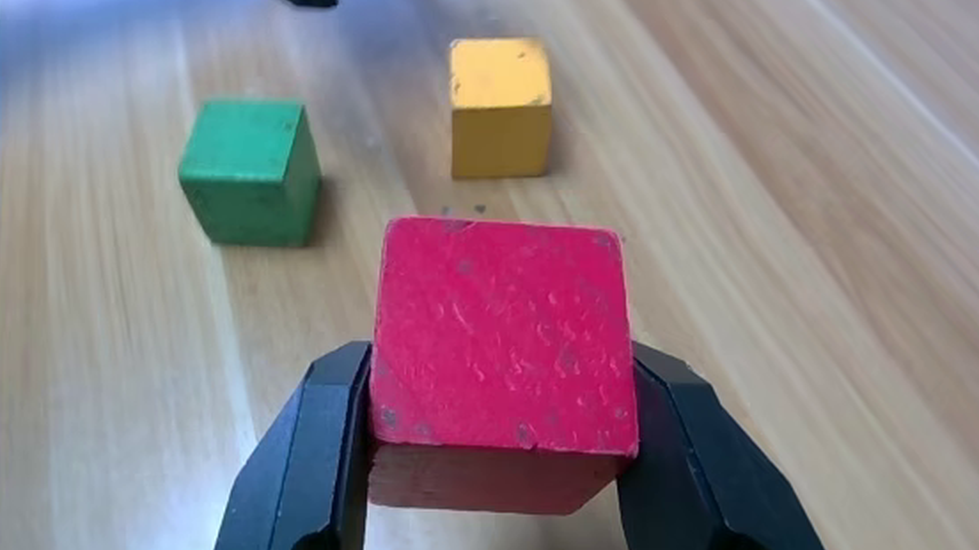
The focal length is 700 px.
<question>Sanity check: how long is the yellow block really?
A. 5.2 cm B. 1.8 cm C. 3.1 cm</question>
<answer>A</answer>
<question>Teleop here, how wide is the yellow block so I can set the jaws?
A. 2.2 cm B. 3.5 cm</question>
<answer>B</answer>
